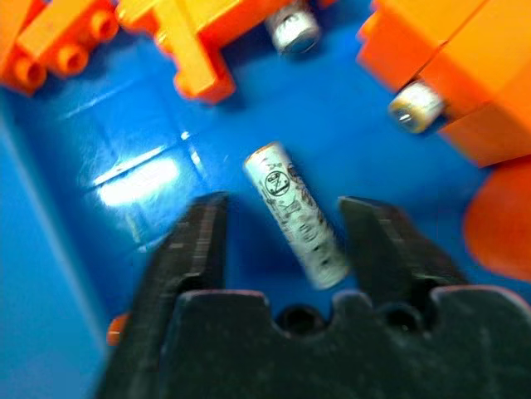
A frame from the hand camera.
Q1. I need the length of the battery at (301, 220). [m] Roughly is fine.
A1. 0.05 m.

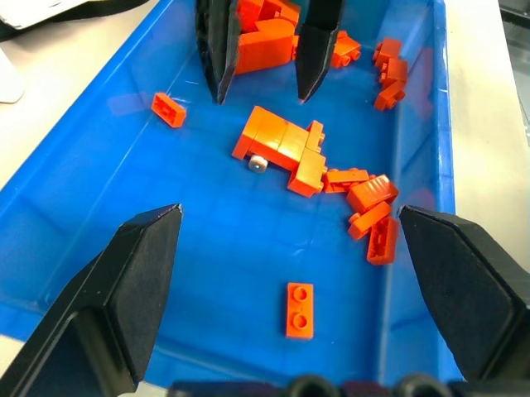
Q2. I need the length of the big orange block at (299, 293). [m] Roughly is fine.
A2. 0.03 m.

